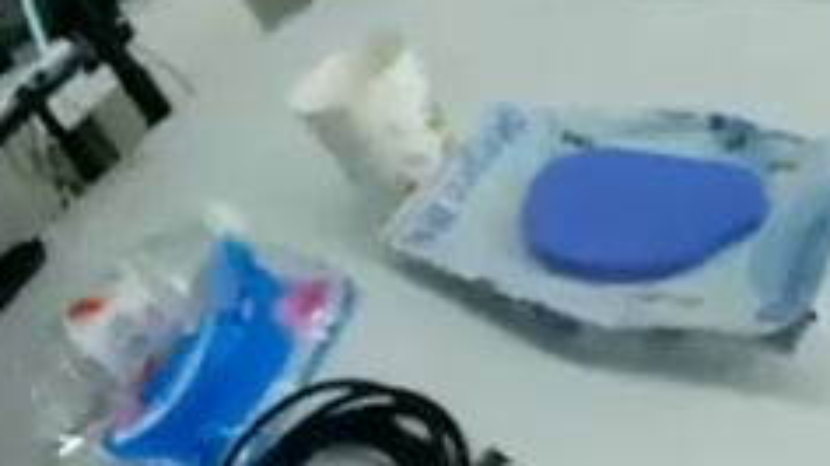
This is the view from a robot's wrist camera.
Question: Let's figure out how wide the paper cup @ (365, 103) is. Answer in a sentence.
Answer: The paper cup @ (365, 103) is approximately 0.056 m in width.

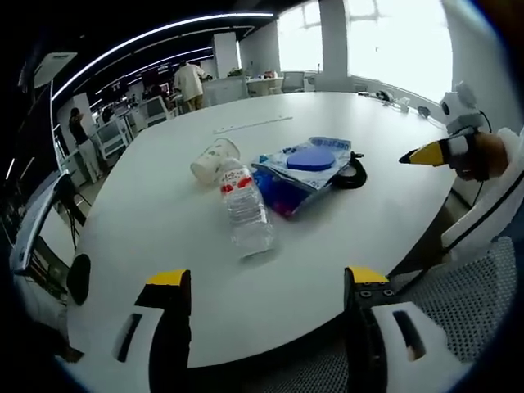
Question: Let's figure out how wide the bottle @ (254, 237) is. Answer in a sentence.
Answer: The bottle @ (254, 237) is approximately 0.044 m in width.

